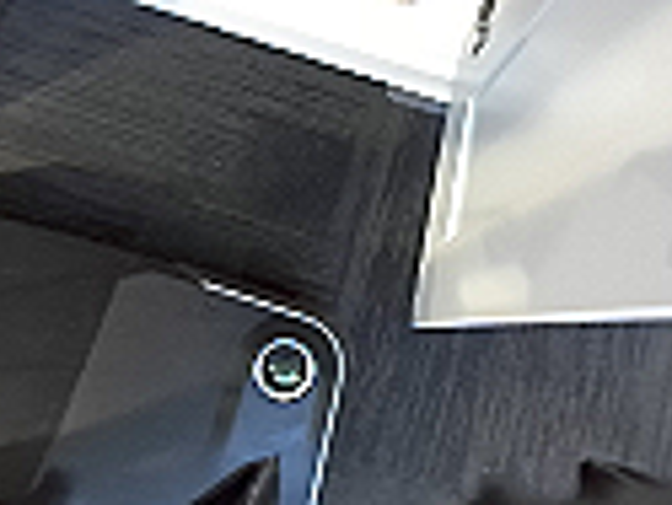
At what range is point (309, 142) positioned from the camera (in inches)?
30.30

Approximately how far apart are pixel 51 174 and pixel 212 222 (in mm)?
253

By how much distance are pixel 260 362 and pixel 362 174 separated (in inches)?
16.43

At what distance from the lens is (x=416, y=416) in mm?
722

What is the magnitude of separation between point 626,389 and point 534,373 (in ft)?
0.519

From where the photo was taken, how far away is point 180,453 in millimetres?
422

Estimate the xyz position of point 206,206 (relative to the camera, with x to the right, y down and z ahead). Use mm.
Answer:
(-202, -72, 742)

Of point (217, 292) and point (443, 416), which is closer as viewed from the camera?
point (217, 292)

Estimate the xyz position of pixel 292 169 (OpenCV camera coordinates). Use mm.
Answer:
(-69, -135, 762)

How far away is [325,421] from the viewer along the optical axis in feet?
1.453

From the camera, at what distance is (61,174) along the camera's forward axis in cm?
72.7

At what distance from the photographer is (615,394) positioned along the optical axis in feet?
2.466

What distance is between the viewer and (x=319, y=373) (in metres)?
0.452

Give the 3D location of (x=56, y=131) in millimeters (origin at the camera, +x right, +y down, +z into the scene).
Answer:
(-432, -187, 735)

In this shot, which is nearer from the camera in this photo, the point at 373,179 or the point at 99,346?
the point at 99,346

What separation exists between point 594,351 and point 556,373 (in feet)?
0.246

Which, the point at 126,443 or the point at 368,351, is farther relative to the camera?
the point at 368,351

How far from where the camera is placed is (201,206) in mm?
741

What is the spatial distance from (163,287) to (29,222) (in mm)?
389

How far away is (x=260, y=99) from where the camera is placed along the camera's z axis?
77.2 cm

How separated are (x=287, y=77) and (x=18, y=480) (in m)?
0.643
